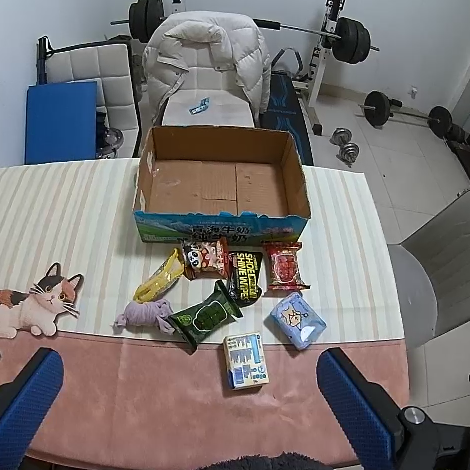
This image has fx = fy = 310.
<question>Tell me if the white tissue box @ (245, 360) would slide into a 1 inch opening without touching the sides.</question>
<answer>no</answer>
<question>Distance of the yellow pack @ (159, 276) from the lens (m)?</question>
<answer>0.562 meters</answer>
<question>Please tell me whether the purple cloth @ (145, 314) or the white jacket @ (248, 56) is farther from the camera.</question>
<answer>the white jacket</answer>
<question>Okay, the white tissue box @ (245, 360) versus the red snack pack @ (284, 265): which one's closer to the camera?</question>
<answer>the white tissue box</answer>
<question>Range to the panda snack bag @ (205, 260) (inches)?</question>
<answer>22.8 inches</answer>
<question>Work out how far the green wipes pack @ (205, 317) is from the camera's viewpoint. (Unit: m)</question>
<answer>0.516 meters</answer>
